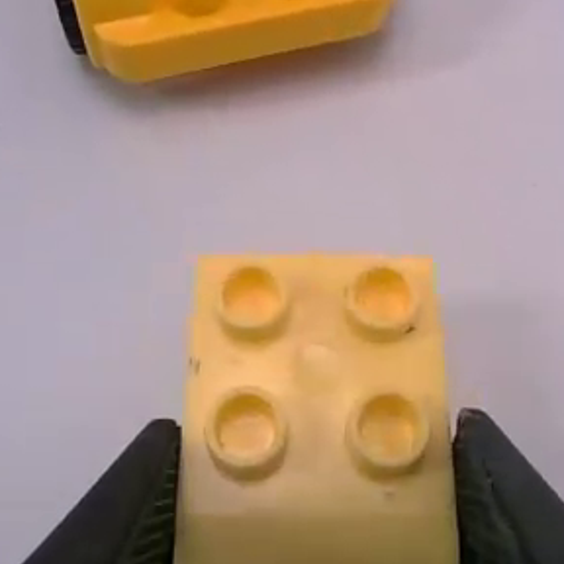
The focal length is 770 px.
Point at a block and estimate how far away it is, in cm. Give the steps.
Position in the image: (318, 490)
Endpoints: (183, 447), (449, 447)
Span in the image = 449 - 183 = 266 px
True span ≈ 3.0 cm
Depth = focal length * true span / span in the image = 770 * 3.0 / 266 = 8.7 cm
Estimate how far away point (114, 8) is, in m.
0.123
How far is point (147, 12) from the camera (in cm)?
12.4
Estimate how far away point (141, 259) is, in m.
0.122
